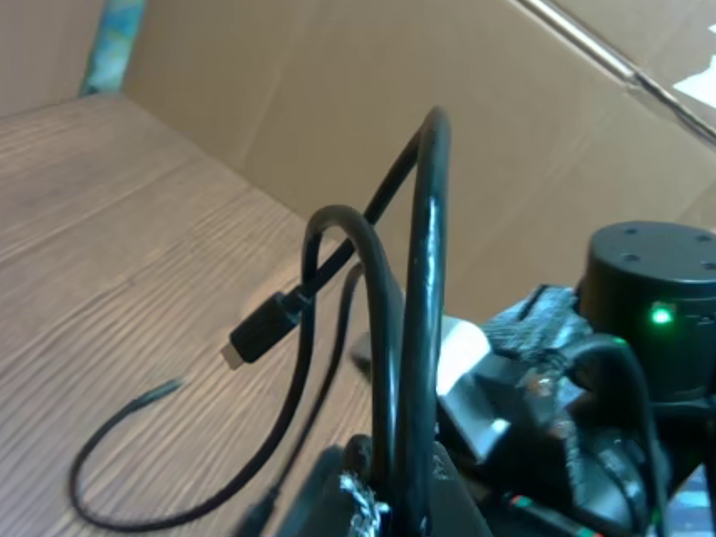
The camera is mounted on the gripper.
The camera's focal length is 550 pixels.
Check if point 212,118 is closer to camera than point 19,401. no
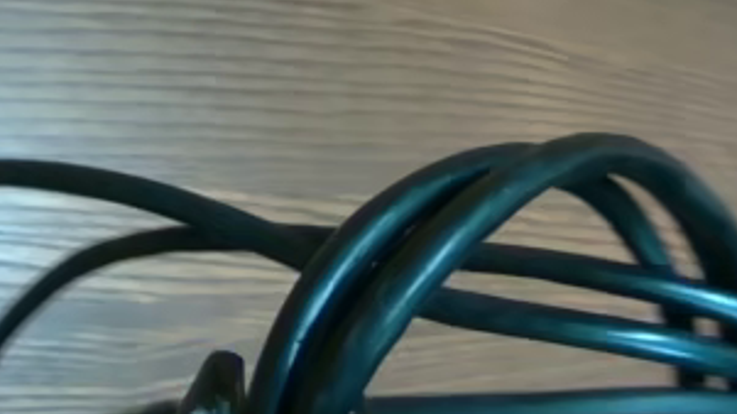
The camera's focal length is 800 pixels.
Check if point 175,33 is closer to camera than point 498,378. yes
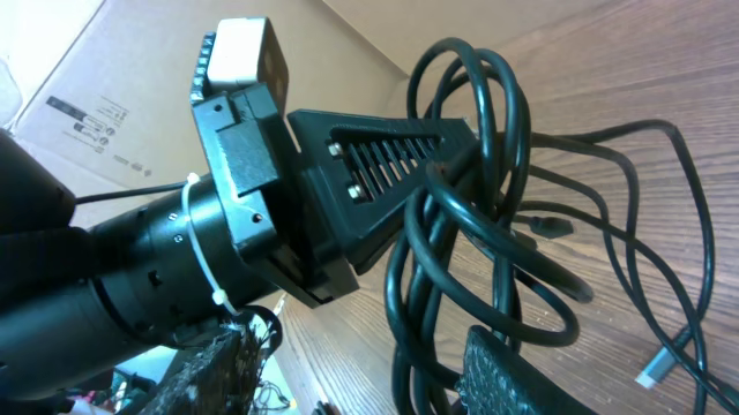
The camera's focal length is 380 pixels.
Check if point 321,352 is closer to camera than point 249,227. no
